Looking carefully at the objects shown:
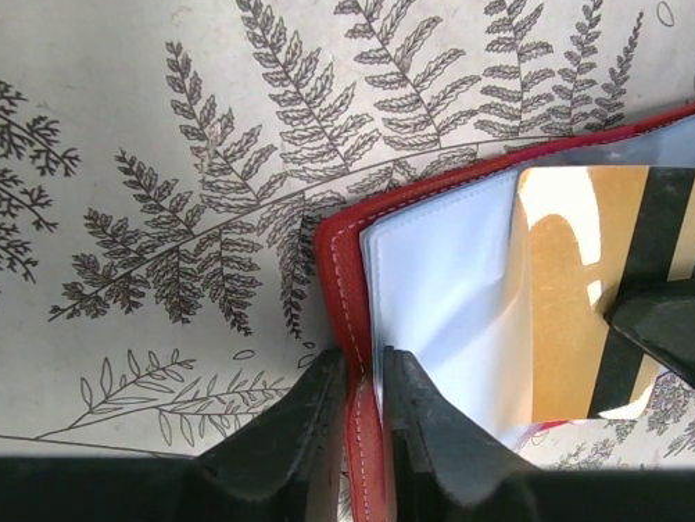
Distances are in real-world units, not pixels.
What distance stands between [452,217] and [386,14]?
0.160ft

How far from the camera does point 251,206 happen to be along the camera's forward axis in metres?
0.124

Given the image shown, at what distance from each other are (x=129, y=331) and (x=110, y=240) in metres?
0.020

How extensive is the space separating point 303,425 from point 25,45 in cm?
7.3

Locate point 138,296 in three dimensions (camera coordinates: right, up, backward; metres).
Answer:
(-0.041, -0.007, -0.119)

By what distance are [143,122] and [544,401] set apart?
14.6 centimetres

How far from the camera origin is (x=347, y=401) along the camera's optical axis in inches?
5.92

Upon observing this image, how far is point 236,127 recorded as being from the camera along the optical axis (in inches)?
4.59

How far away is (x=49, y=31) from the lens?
0.096 meters

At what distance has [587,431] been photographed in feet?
0.764

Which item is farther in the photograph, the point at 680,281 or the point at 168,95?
the point at 680,281

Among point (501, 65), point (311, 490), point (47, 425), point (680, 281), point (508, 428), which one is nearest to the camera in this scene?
point (311, 490)

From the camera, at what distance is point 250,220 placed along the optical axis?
0.411 feet

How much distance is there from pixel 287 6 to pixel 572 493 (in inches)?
4.08

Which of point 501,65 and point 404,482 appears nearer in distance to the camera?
point 404,482

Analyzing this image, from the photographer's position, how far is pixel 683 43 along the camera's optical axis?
170 millimetres

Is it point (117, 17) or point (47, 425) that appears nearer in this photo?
point (117, 17)

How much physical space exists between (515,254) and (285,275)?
66 mm

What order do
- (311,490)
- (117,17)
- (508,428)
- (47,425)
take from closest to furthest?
(311,490), (117,17), (47,425), (508,428)

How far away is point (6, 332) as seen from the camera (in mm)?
110

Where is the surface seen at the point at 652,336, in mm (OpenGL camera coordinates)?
(88, -22, -167)

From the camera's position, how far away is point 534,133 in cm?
15.5

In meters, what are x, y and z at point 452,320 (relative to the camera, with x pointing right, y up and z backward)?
(0.028, -0.016, -0.157)
